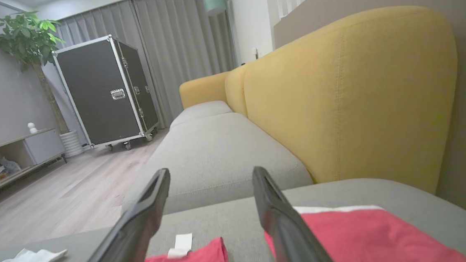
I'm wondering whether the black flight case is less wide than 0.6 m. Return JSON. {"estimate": false}
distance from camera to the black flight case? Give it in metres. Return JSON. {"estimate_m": 2.39}
